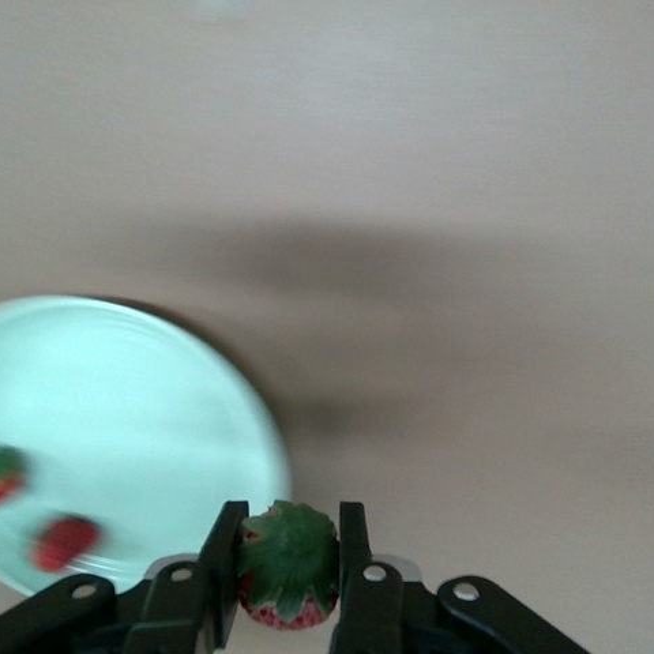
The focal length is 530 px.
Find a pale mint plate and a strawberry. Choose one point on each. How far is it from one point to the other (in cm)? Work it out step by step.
Pale mint plate: at (139, 429), depth ≈ 29.8 cm
Strawberry: at (288, 551), depth ≈ 13.5 cm
Gap in the image plane ≈ 9.5 cm
Depth gap = 29.8 - 13.5 = 16.3 cm
Total distance = √(gap in the image plane² + depth gap²) = √(9.5² + 16.3²) = 18.9 cm
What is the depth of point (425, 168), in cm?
25.1
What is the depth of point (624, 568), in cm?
31.8
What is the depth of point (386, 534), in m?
0.319
